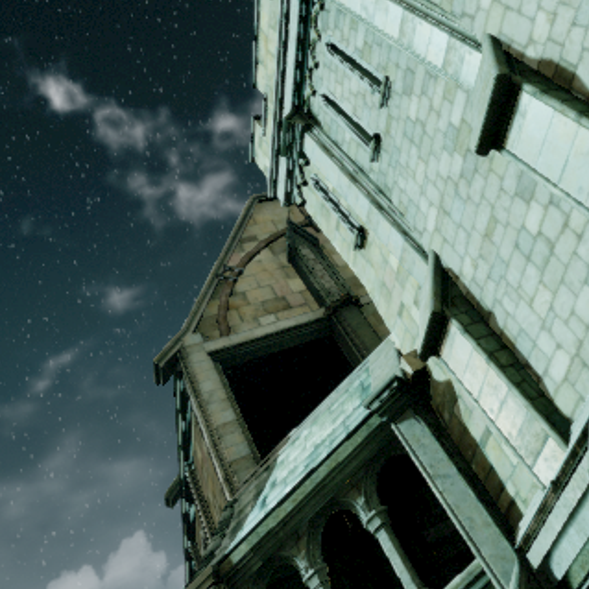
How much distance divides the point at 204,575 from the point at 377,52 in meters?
9.25

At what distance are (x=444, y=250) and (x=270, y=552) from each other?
6.00m

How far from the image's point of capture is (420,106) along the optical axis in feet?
27.4

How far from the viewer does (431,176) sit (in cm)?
851

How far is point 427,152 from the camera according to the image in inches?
333

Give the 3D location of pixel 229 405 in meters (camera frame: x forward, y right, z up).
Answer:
(14.62, -1.42, -2.41)

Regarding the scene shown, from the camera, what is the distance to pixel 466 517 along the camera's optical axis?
8554 millimetres

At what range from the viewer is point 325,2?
10.2m

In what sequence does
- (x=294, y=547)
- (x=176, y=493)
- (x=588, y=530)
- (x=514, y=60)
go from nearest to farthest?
1. (x=514, y=60)
2. (x=588, y=530)
3. (x=294, y=547)
4. (x=176, y=493)

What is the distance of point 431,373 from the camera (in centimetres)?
988

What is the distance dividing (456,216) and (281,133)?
5.23 meters

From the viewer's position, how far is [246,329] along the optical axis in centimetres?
1661

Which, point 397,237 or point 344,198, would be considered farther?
point 344,198

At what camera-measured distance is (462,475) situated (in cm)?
872

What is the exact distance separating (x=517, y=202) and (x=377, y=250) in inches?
164

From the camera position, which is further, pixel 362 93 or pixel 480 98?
pixel 362 93

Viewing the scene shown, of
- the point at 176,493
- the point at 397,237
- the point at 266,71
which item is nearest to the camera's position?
the point at 397,237

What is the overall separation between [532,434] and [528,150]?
11.1 feet

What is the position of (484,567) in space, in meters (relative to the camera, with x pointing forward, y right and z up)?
(8.20, 2.50, -3.42)

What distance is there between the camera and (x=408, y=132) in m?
8.82

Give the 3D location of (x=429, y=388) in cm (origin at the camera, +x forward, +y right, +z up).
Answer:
(1003, 226, -147)

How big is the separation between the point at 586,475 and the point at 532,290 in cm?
202

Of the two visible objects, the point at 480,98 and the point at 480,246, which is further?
the point at 480,246
